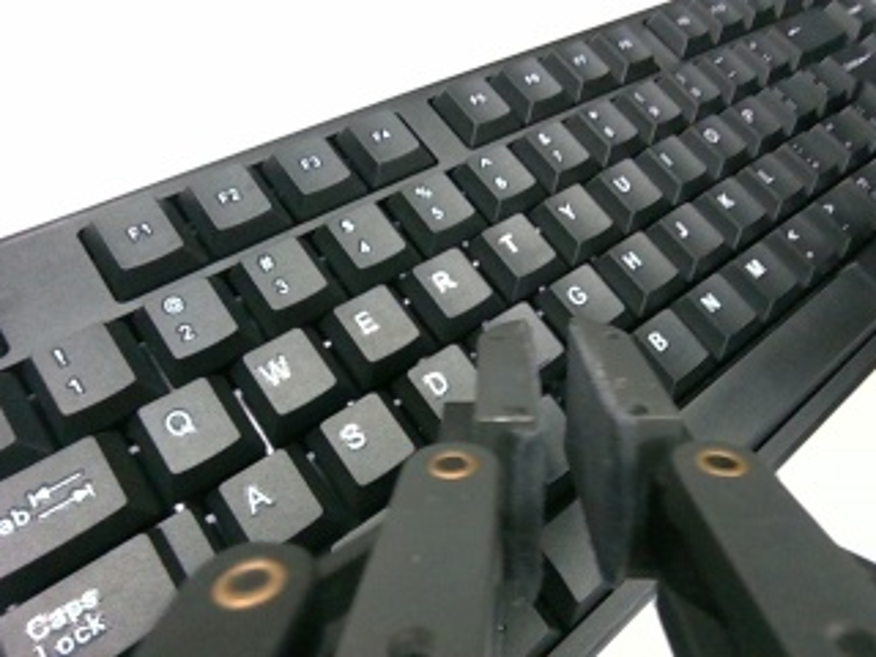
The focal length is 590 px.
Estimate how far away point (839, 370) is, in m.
0.14
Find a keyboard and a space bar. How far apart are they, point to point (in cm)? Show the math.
Keyboard: at (792, 171), depth ≈ 16.9 cm
Space bar: at (745, 403), depth ≈ 12.8 cm
Offset in the image plane ≈ 6.9 cm
Depth offset = 16.9 − 12.8 = 4.1 cm
Total distance = √(offset in the image plane² + depth offset²) = √(6.9² + 4.1²) = 8.0 cm
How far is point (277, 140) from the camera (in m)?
0.13
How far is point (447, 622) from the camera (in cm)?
4.8
